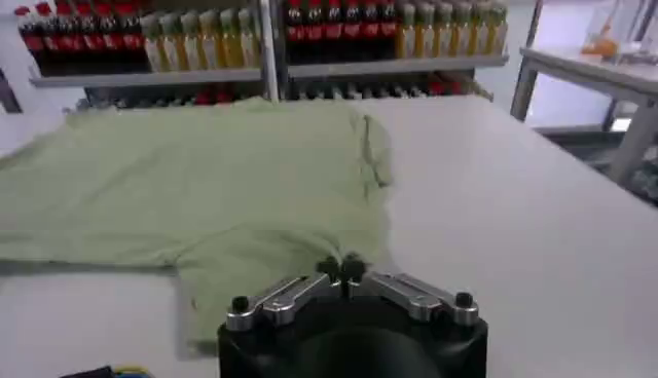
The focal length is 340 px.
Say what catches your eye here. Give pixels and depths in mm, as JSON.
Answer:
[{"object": "hem", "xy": [352, 242], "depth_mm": 319}]

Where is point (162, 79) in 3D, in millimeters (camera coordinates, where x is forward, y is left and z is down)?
(1322, 665, -454)

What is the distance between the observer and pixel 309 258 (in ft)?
0.954

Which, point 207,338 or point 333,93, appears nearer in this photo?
point 207,338

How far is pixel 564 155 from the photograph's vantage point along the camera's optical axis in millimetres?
468

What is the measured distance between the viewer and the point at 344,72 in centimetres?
135.4

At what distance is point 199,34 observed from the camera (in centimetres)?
129.2

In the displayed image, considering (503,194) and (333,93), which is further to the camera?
(333,93)

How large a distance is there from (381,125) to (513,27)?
1.582 metres

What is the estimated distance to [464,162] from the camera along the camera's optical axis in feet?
1.505

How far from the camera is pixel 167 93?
1576 millimetres

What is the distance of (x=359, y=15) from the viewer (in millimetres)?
1288

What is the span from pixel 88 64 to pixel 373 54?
3.677 feet

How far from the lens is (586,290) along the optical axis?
0.866 feet

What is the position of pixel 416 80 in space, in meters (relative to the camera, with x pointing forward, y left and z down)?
(1.588, -0.391, -0.537)

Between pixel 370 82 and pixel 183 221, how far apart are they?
1.403 metres

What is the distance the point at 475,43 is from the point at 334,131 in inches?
42.80

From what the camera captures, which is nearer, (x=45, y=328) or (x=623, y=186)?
(x=45, y=328)
